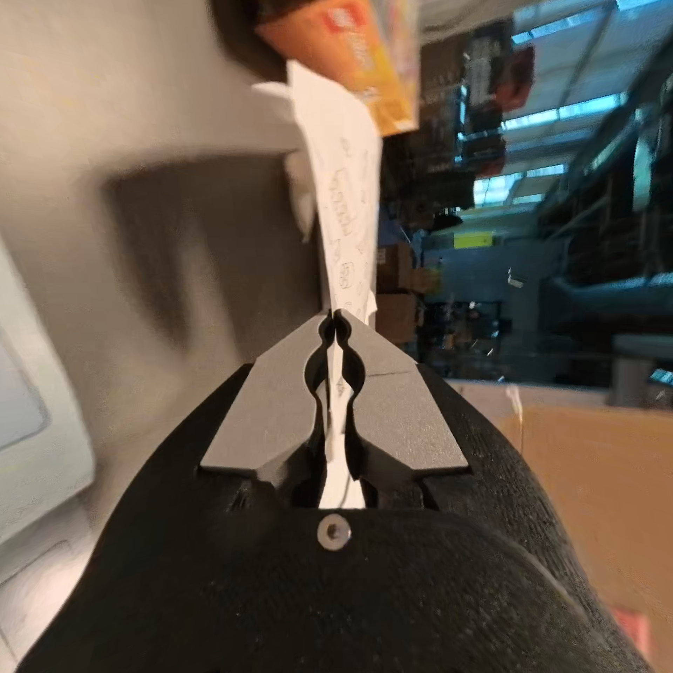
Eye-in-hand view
Operator: Is the surface at <458, 61> farther from the camera than the surface at <250, 445>?
Robot: Yes.
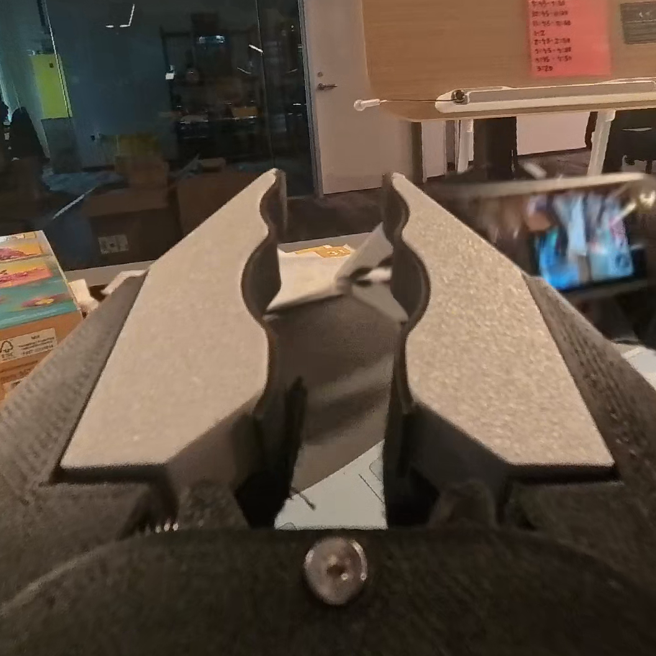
Operator: Is the surface at <57, 190> farther from the camera than the surface at <490, 395>?
Robot: Yes.
